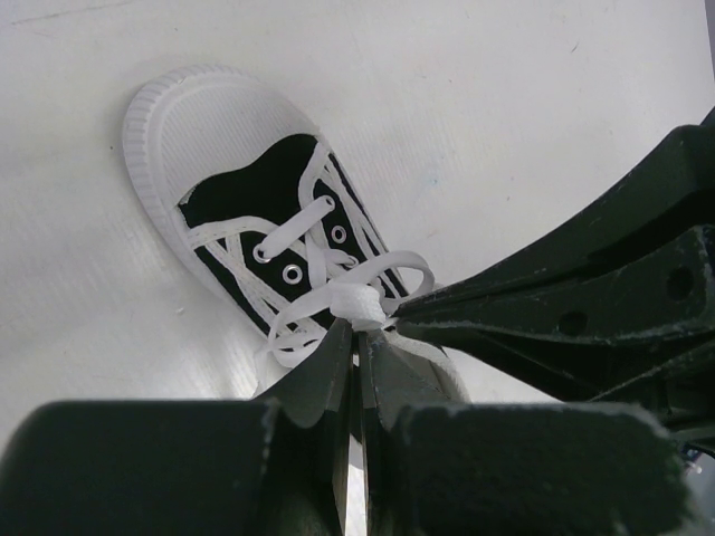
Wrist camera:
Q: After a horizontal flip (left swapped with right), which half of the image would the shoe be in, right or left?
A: right
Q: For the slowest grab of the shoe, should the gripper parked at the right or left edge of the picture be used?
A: right
